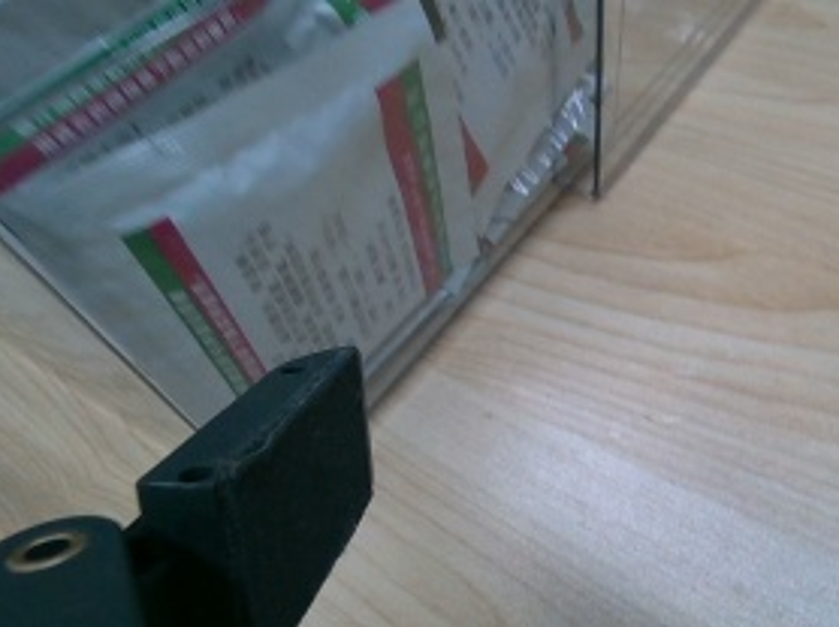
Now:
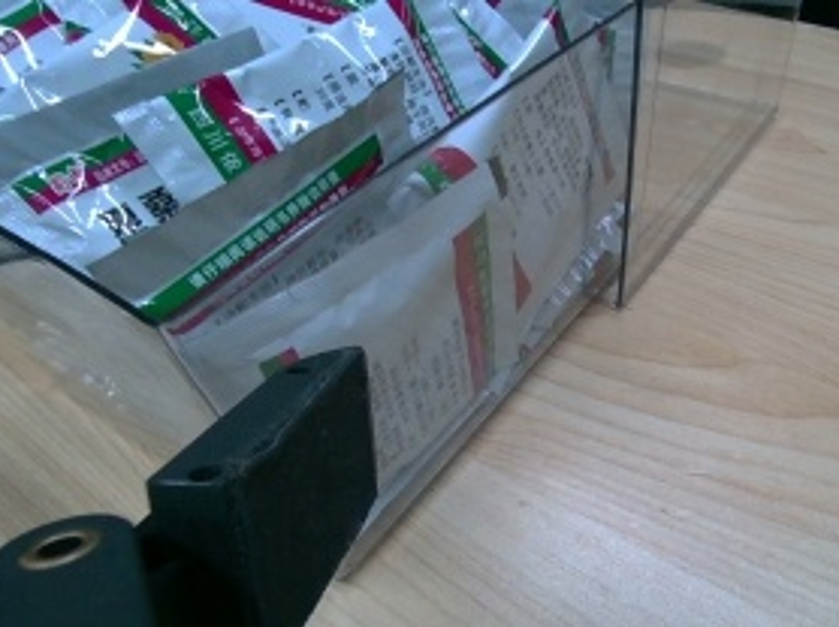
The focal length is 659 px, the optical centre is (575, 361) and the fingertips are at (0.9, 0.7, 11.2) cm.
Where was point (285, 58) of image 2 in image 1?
out of view
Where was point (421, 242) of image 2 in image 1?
[333, 90]
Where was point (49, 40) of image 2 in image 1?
out of view
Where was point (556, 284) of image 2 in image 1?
[519, 167]
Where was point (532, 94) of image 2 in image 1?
out of view
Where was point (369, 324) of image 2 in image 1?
[272, 193]
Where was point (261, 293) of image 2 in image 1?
[115, 144]
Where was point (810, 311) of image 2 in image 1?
[811, 197]
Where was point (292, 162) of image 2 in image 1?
out of view
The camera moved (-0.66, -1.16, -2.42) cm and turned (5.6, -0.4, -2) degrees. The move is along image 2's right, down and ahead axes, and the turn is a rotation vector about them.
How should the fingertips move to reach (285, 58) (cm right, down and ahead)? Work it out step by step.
Same point in image 1: out of view, so can't triangulate
Depth ≈ 14.7 cm
Right of the camera = (x - centre x) × depth / focal length = (285 - 575) × 14.7 / 659 = -6.5 cm
Down from the camera = (y - centre y) × depth / focal length = (58 - 361) × 14.7 / 659 = -6.8 cm
From the fingertips = (right, down, depth) - fingertips = (-6.5, -6.8, 14.7) - (0.9, 0.7, 11.2) = (-7.4, -7.5, 3.5) cm
Is that point where the fingertips would close? no
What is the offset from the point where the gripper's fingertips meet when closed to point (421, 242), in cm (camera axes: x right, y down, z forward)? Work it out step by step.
Same point in image 1: (333, 90)
Lens distortion: small
Corrected for the turn = (333, 90) rotated by (-5.6, 0.4, 2) degrees = (355, 155)
Shift in y = 155 - 242 = -87 px
Pixels from centre = 155 - 361 = -206 px
Depth = (focal length × move down - pixels from centre × move ahead) / shift = (659 × (-1.16) - (-206) × (-2.42)) / (-87) = (-764.44 - 498.52) / (-87) = -1262.96 / (-87) = 14.5 cm
Right of the camera = (x - centre x) × depth / focal length = (421 - 575) × 14.5 / 659 = -3.4 cm
Down from the camera = (y - centre y) × depth / focal length = (242 - 361) × 14.5 / 659 = -2.6 cm
From the fingertips = (right, down, depth) - fingertips = (-3.4, -2.6, 14.5) - (0.9, 0.7, 11.2) = (-4.3, -3.3, 3.3) cm
Is that point where the fingertips would close? no
